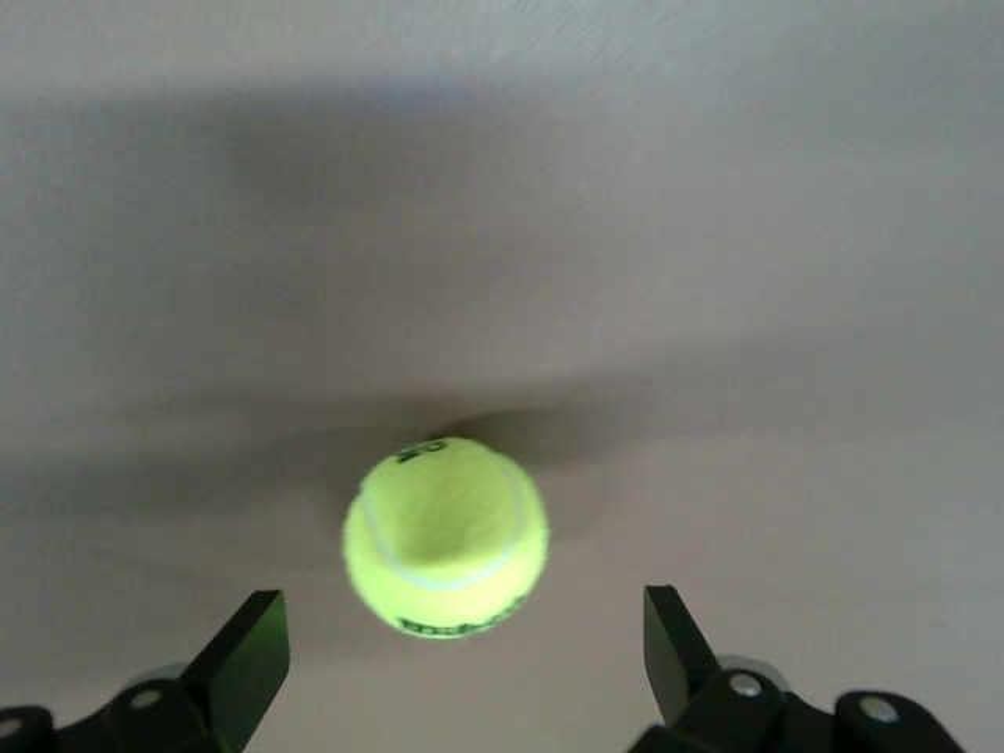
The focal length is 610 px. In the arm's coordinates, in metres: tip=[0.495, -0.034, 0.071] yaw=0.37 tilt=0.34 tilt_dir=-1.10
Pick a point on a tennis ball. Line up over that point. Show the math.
Tennis ball: at (444, 534)
Where the gripper would land: (466, 537)
Offset right in the picture ≈ -0.006 m
Offset up in the picture ≈ 0.000 m
Picture right, in the arm's axes = (cos(yaw), sin(yaw)) = (cos(0.37), sin(0.37)) = (0.932, 0.362)
Picture up, in the arm's axes = (-sin(yaw), cos(yaw)) = (-0.362, 0.932)
Move = offset right × picture right + offset up × picture up = -0.006 × (0.932, 0.362) + 0.000 × (-0.362, 0.932) = (-0.006, -0.002) m
Target = tip + move = (0.495, -0.034) + (-0.006, -0.002) = (0.489, -0.036) m
Length of the move = √((-0.006)² + (-0.002)²) = 0.006 m
Lined up before the move (within 0.02 m)? 0.006 < 0.02, so yes
